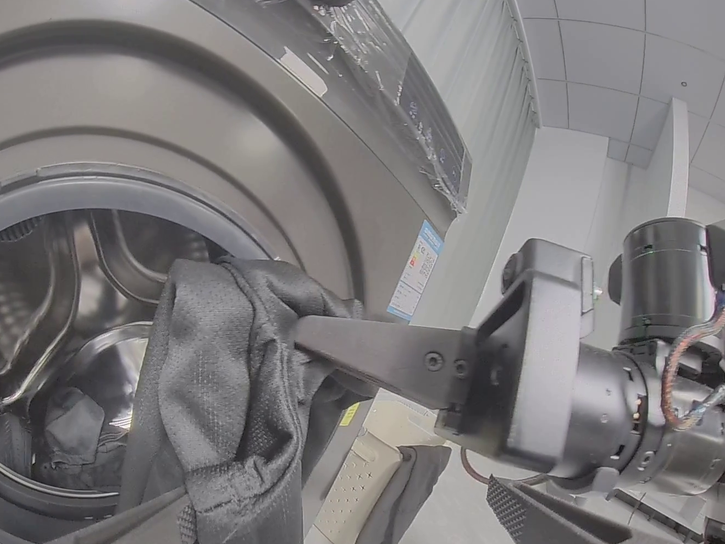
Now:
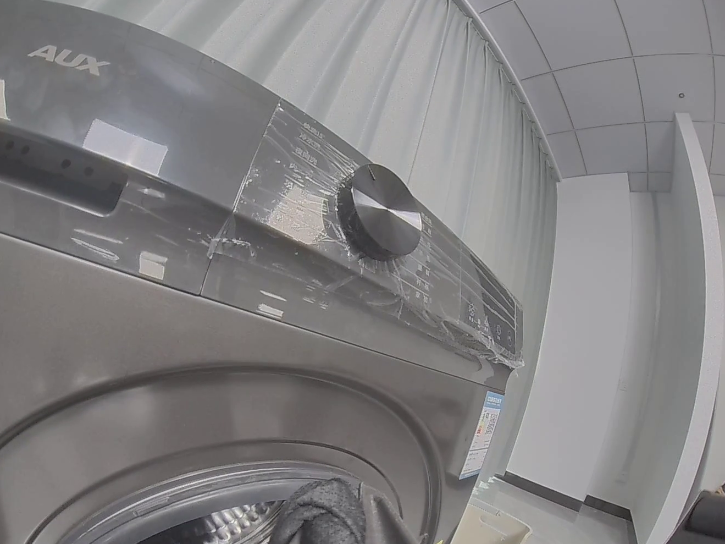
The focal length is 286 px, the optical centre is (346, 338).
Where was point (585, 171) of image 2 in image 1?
[568, 123]
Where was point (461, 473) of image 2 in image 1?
[389, 305]
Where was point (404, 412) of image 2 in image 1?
[325, 174]
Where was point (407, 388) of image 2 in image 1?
[331, 145]
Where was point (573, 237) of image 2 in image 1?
[541, 181]
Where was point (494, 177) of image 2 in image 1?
[473, 95]
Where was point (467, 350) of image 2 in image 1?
[405, 147]
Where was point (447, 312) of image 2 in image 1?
[384, 86]
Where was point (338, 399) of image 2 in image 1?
[251, 123]
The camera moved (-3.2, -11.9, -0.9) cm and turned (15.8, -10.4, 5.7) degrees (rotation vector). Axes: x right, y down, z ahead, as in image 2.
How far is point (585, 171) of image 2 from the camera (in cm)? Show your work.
Same point in image 1: (568, 123)
Lens distortion: too large to triangulate
Estimated depth ≈ 199.4 cm
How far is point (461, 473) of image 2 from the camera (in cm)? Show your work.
Same point in image 1: (389, 305)
Lens distortion: too large to triangulate
Estimated depth ≈ 30.4 cm
